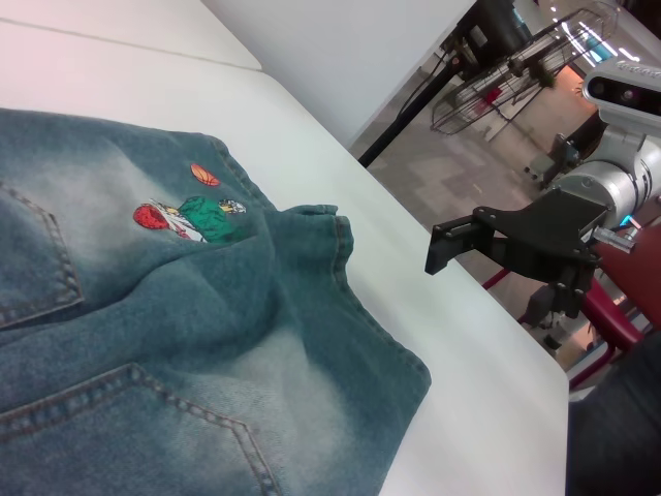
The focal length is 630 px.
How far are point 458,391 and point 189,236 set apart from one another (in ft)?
0.968

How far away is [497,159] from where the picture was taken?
4945 millimetres

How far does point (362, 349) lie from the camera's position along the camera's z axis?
0.481m

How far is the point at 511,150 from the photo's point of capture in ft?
15.864

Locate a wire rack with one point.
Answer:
(516, 71)

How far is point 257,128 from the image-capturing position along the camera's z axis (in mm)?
716

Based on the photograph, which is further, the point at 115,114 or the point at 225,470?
the point at 115,114

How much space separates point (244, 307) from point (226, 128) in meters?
0.313

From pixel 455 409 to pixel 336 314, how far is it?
14.8cm

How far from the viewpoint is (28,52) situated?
486 millimetres

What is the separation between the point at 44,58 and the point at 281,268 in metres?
0.251

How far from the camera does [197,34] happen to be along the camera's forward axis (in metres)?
0.818

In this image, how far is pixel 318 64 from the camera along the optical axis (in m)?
0.926

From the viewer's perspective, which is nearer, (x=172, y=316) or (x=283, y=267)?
(x=172, y=316)

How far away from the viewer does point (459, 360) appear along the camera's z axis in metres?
0.628

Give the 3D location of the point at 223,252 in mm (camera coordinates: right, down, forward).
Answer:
(-63, 1, 398)

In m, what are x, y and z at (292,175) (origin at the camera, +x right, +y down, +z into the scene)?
(-0.034, -0.084, 0.687)

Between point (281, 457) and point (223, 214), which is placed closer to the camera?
point (281, 457)

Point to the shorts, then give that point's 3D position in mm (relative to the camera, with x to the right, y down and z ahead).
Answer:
(207,310), at (-66, 33, 357)
